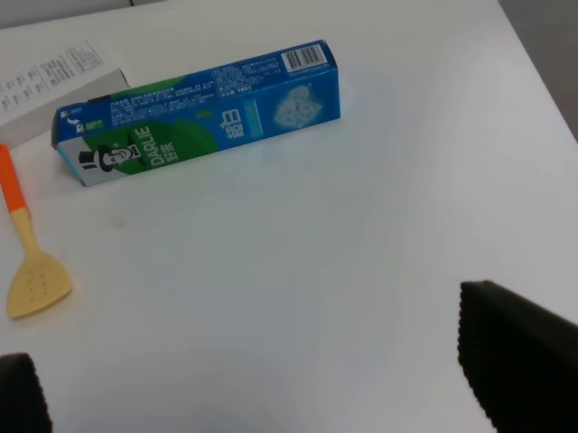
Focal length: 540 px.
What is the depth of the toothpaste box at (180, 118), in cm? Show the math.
Real size ~ 22.7 cm
Opposite edges: (58, 151), (338, 77)
Size in pixels = sqrt((338 - 58)**2 + (151 - 77)**2) = 290 px
Distance from the camera = focal length * real size / size in pixels = 540 * 22.7 / 290 = 42.3 cm
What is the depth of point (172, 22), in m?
0.597
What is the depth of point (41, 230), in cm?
42.5
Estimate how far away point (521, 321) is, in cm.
9.2
